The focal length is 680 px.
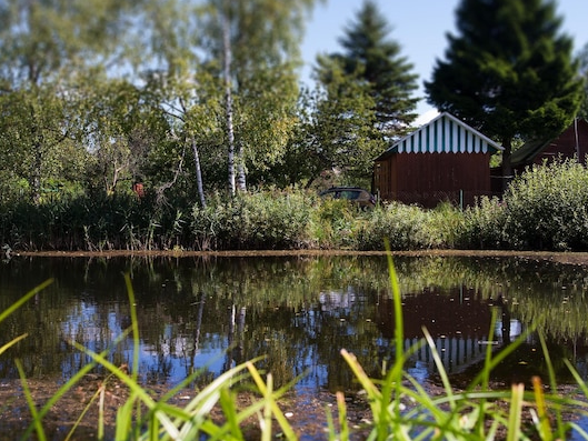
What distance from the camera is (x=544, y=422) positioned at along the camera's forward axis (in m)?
1.37

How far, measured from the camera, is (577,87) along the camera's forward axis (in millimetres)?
2013

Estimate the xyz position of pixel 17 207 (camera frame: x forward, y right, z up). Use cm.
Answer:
(1426, -577, 28)

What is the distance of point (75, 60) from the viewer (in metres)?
2.34

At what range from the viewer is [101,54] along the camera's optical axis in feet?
7.81

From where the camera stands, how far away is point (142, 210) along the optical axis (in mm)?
14017

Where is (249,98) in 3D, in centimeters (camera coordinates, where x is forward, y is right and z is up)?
(371, -24, 66)

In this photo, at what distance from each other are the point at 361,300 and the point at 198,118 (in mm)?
3127

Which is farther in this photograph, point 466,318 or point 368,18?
point 466,318

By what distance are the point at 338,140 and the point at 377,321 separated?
8.53m

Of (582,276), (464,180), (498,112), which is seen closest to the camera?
(498,112)

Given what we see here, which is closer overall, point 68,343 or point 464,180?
point 68,343

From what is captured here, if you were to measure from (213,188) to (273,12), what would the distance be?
13.3m

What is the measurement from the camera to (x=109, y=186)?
1792 centimetres

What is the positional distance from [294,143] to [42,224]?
20.0 ft

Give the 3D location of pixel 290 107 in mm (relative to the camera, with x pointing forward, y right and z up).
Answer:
(6472, -31, 1073)

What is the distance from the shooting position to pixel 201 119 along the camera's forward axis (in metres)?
8.75

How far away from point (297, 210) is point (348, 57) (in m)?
11.0

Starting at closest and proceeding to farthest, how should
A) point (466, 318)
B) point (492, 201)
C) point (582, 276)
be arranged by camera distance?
point (466, 318) < point (582, 276) < point (492, 201)

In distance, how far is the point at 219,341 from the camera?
5098 mm

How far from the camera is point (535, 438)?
289 cm

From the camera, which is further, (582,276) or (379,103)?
(582,276)

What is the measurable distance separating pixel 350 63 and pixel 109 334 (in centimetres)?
356
